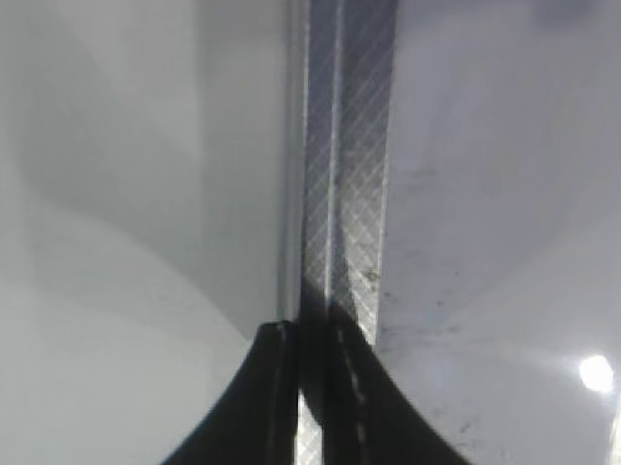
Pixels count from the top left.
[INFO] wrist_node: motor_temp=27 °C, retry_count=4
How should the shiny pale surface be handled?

Gently, to avoid scratching it

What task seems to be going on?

A dark gripper seems to be reaching toward or working along a textured grey strip, though the exact task is unclear.

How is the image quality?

The image is blurry, with a bright glare spot at the lower right.

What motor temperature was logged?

27 °C

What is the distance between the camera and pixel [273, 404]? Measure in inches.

3.5 inches

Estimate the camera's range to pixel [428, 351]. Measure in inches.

5.3 inches

